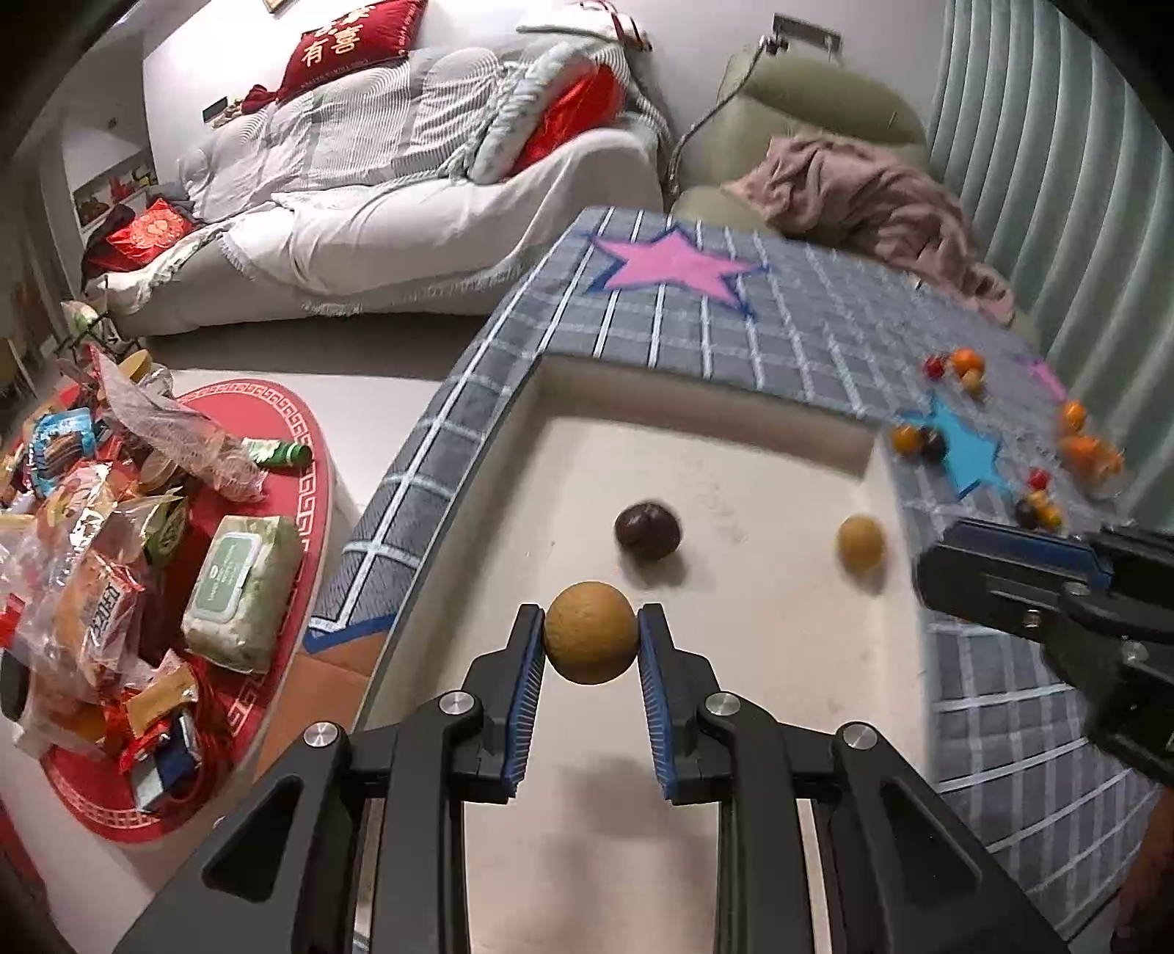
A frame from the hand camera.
### Assuming they are the same real size, which would fill less of this camera's frame, the round tan-brown fruit seen at (588, 634) or the dark fruit seen at (646, 528)?
the dark fruit

### If the camera's near clipping plane were pushed steadily outward, which of the round tan-brown fruit seen at (588, 634) or the dark fruit seen at (646, 528) would get clipped first?
the round tan-brown fruit

